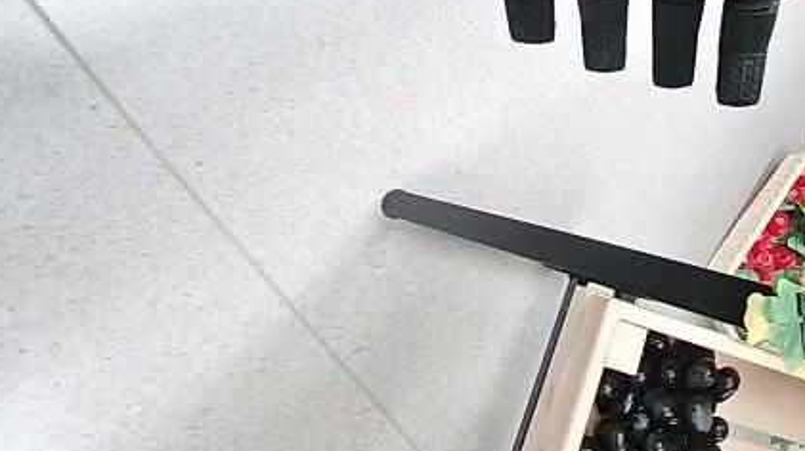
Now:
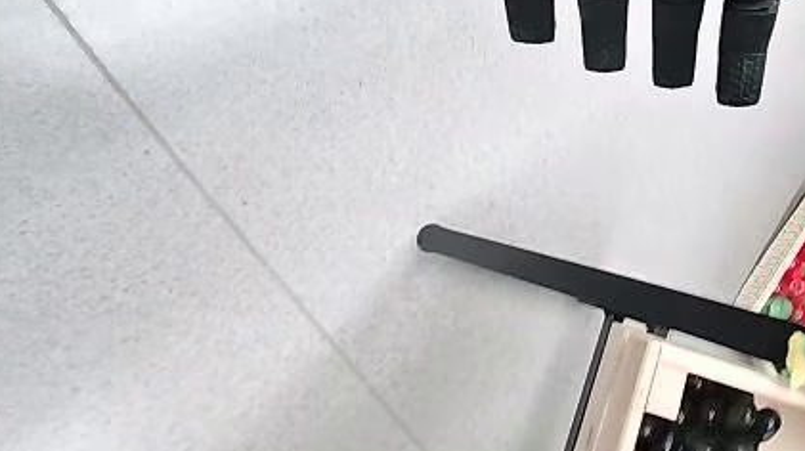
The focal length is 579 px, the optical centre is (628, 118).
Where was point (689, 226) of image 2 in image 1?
[659, 198]
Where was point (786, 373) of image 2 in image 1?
[744, 330]
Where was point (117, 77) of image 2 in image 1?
[61, 28]
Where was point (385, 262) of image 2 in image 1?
[348, 227]
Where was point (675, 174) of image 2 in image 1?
[647, 147]
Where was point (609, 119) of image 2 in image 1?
[580, 89]
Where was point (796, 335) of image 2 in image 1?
[755, 295]
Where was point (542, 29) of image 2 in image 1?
on the gripper
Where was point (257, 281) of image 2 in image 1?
[212, 244]
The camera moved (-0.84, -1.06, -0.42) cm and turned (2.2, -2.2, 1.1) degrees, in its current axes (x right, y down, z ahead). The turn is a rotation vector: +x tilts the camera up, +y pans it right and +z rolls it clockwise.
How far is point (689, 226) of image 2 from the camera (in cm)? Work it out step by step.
Match in image 1: (659, 198)
Lens distortion: small
With the camera's turn undone = (659, 198) rotated by (-2.2, 2.2, -1.1) degrees = (683, 220)
Parallax in x = 683 - 689 = -6 px, too small to triangulate
Depth ~ 102.0 cm
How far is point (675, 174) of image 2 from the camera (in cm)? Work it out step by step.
Match in image 1: (647, 147)
Lens distortion: small
With the camera's turn undone = (647, 147) rotated by (-2.2, 2.2, -1.1) degrees = (670, 169)
Parallax in x = 670 - 675 = -5 px, too small to triangulate
Depth ~ 99.3 cm
